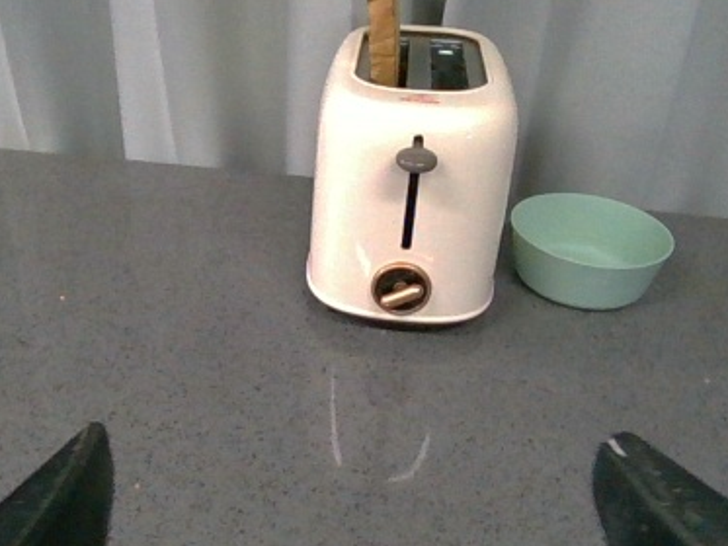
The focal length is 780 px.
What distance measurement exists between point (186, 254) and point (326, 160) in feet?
0.609

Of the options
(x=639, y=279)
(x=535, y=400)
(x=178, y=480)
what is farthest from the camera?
(x=639, y=279)

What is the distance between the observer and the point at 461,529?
0.405 metres

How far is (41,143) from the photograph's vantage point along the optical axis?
0.779 meters

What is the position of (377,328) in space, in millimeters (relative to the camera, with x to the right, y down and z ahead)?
(8, 40, 558)

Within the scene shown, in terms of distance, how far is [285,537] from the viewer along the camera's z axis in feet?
1.274

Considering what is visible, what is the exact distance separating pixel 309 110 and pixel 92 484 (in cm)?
66.6

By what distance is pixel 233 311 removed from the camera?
564mm

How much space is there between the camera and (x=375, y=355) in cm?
52.9

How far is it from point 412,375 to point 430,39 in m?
0.282

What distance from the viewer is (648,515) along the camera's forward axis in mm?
89

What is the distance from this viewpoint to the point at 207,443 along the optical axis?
44.2 cm

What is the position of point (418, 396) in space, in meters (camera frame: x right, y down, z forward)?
(0.033, 0.078, 0.496)

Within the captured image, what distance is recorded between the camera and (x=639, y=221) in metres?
0.651

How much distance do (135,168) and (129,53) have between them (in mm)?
119

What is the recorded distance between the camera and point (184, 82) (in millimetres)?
722

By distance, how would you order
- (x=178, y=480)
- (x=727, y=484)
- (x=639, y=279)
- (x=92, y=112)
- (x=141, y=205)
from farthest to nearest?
(x=92, y=112) > (x=141, y=205) > (x=639, y=279) > (x=727, y=484) > (x=178, y=480)

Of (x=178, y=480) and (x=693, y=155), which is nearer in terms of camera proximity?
(x=178, y=480)

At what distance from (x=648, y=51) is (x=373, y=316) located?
0.338m

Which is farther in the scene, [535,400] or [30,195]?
[30,195]

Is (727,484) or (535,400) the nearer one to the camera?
(727,484)

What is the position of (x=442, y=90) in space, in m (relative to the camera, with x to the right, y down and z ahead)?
(0.049, -0.118, 0.515)

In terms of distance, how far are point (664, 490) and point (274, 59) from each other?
2.266 ft
